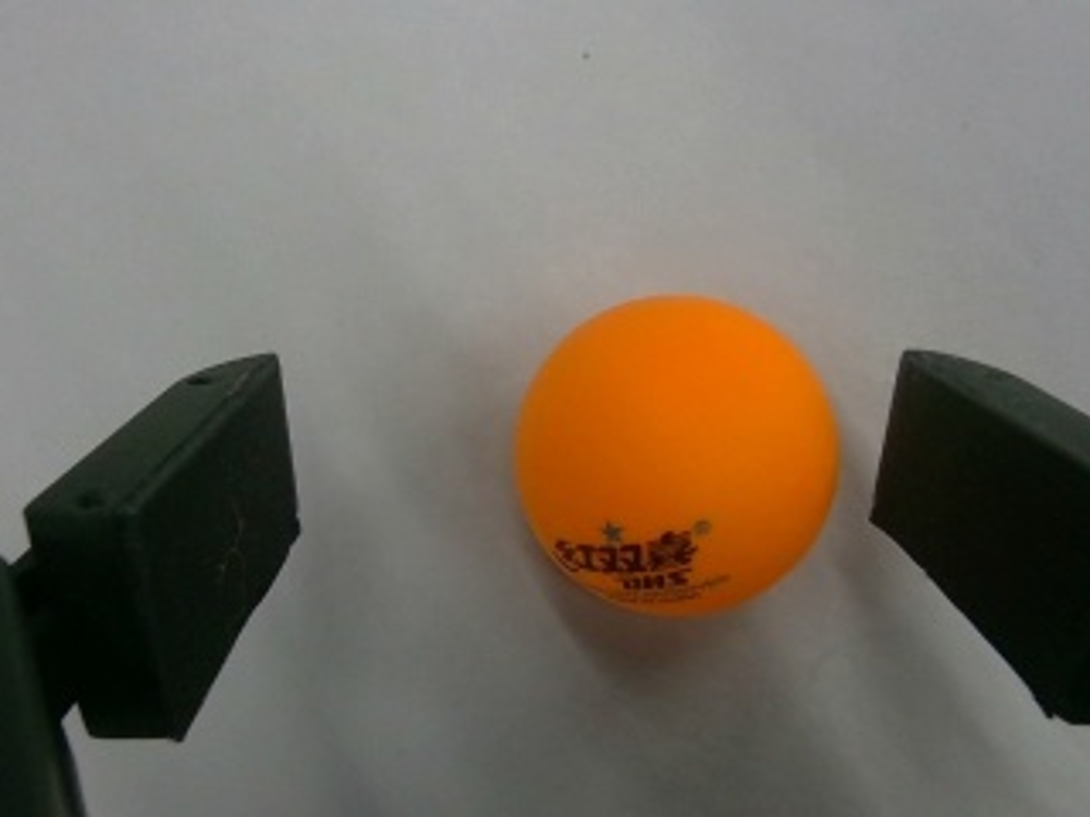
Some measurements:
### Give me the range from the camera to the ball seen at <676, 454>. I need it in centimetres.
Approximately 7.8 centimetres

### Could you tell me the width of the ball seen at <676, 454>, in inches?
Approximately 1.5 inches

